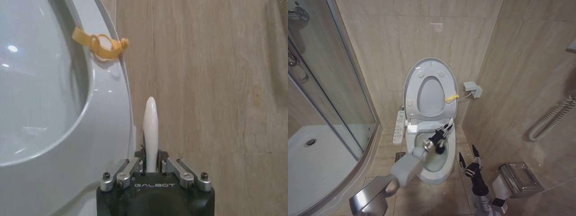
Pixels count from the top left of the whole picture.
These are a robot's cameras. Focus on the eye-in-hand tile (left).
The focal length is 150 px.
For this image, determine the depth of the spot at pixel (255, 59). Use centimetres. Return JSON.
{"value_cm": 38.3}
For this image, determine the depth of the spot at pixel (218, 101). Use centimetres. Return JSON.
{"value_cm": 42.4}
For this image, determine the depth of the spot at pixel (217, 164). Use centimetres. Return JSON.
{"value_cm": 40.9}
